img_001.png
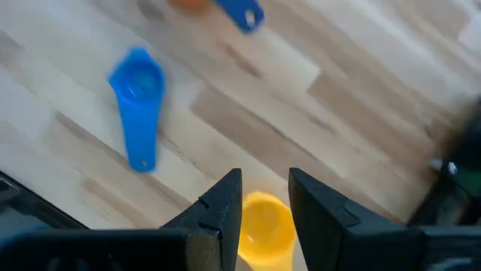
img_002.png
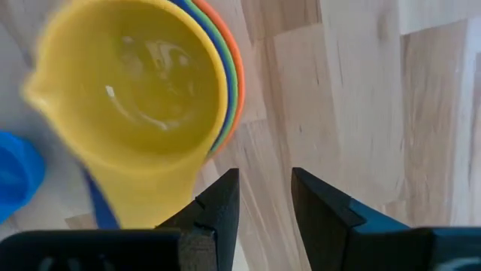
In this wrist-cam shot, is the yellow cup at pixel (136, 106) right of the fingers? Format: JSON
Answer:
{"answer": false}
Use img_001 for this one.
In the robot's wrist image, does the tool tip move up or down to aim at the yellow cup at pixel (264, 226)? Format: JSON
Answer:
{"answer": "down"}
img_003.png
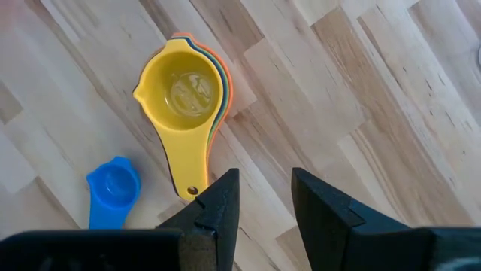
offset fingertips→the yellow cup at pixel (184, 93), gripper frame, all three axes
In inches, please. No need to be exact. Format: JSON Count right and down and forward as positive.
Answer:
{"right_in": -3, "down_in": 0, "forward_in": 6}
